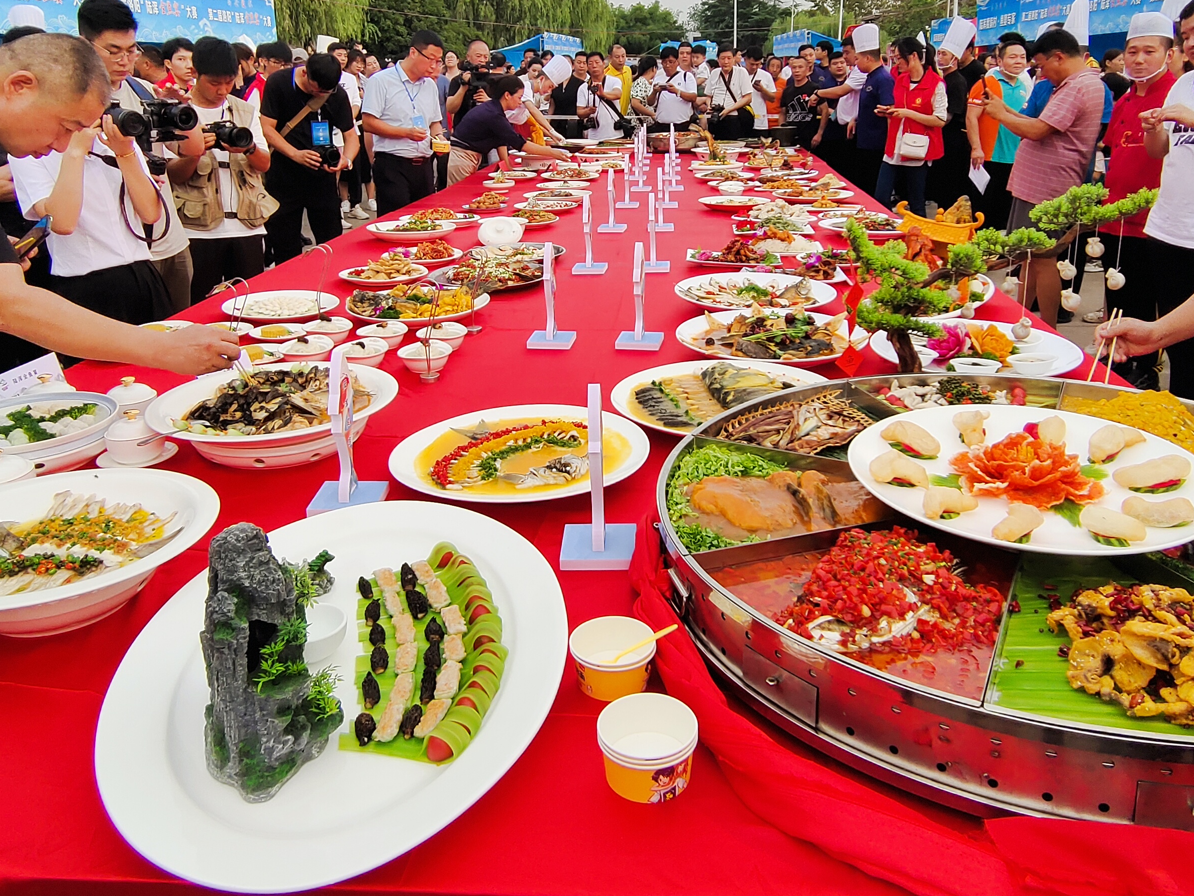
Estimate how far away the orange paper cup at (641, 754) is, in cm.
125.4
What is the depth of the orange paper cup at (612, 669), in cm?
143.9
